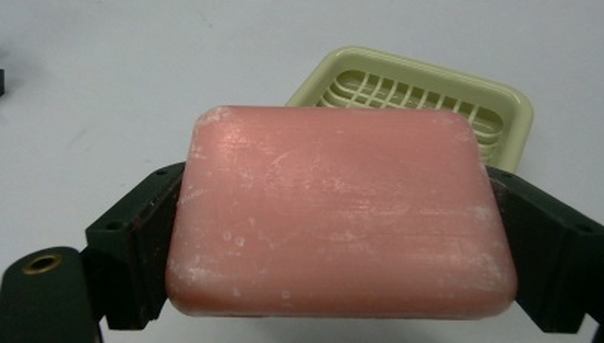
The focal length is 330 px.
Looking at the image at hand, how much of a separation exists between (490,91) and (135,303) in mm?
192

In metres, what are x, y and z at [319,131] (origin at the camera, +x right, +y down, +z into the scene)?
(0.004, -0.010, 0.082)

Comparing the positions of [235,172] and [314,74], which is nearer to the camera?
[235,172]

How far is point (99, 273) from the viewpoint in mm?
64

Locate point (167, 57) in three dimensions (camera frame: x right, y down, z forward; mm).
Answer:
(-119, -100, 285)

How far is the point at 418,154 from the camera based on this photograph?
7.9 cm

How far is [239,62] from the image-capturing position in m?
0.269

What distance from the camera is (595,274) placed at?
6.5cm

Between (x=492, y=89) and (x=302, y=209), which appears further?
(x=492, y=89)

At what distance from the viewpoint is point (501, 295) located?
6.5cm

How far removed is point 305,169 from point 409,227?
1.04 inches

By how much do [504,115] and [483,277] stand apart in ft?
0.474

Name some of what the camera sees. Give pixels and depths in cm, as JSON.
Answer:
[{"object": "dish", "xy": [502, 107], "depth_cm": 17.8}]

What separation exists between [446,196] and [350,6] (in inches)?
10.60

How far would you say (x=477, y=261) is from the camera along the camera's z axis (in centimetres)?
6.7

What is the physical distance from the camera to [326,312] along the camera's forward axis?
0.066m

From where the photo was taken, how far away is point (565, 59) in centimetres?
22.6

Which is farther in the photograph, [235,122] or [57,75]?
[57,75]
